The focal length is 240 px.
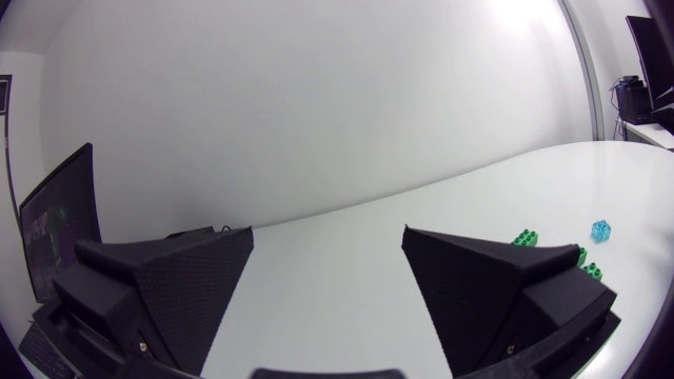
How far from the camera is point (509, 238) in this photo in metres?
0.32

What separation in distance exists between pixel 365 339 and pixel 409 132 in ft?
2.12

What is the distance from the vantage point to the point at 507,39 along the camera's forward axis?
654 mm

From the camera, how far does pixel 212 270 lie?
2.83 inches

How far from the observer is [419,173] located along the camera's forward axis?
0.77 meters

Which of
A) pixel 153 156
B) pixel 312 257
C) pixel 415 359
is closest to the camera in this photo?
pixel 415 359

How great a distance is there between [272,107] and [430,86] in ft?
1.75

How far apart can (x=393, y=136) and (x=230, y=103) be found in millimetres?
558

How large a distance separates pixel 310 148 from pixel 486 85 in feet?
2.27

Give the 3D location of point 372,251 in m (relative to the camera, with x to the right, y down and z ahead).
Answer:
(0.096, 0.164, 0.469)

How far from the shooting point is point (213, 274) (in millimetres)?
72

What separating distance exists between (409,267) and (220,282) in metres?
0.37

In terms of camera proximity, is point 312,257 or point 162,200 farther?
point 162,200

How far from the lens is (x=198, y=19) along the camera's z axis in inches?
27.02

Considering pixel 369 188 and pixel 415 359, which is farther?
pixel 369 188

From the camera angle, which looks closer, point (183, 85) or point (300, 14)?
point (300, 14)

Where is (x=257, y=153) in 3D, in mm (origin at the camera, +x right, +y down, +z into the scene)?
(-229, -60, 779)

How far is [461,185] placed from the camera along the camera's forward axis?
2.127 ft

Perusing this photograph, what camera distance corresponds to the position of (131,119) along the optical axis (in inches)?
30.31

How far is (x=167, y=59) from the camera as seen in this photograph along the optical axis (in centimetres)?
71.8

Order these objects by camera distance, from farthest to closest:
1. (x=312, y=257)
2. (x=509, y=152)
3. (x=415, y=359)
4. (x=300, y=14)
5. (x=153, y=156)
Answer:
(x=153, y=156) → (x=509, y=152) → (x=300, y=14) → (x=312, y=257) → (x=415, y=359)

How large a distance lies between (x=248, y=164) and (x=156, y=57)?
622mm

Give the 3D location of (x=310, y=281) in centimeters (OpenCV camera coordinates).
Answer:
(-3.0, 20.9, 42.0)
